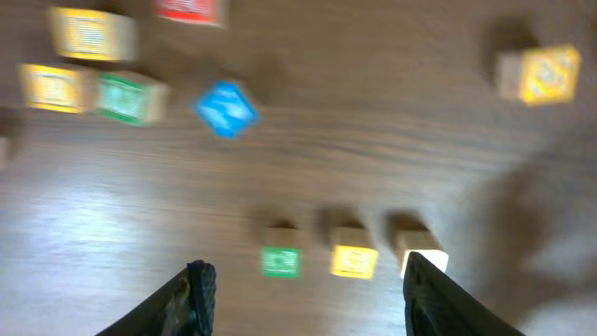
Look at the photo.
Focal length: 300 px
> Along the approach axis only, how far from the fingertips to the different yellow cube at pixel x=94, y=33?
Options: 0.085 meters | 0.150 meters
0.150 meters
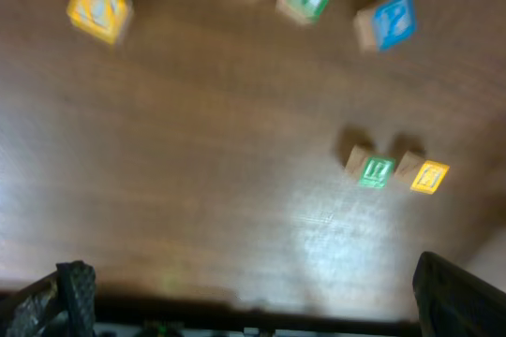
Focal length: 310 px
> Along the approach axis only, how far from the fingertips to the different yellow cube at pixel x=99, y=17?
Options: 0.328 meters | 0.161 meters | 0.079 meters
0.161 meters
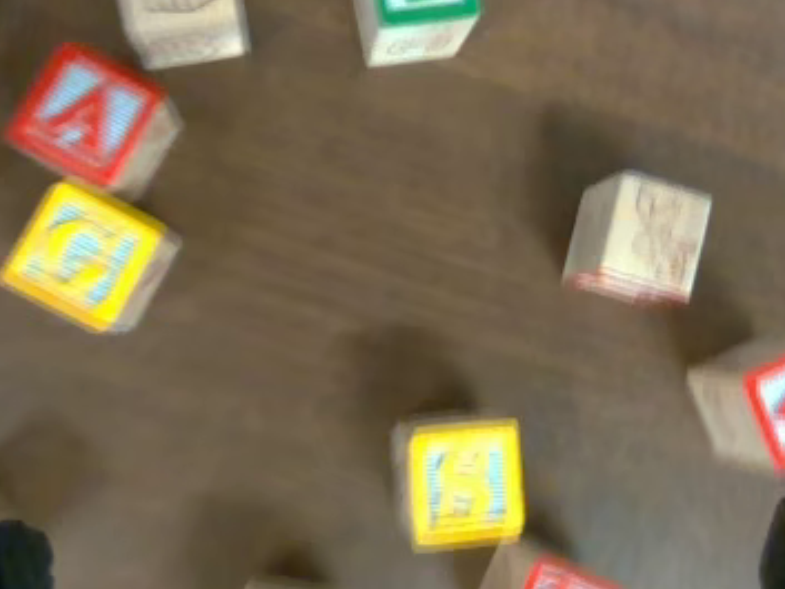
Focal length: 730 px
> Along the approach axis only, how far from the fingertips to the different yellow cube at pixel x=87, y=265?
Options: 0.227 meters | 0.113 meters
0.113 meters
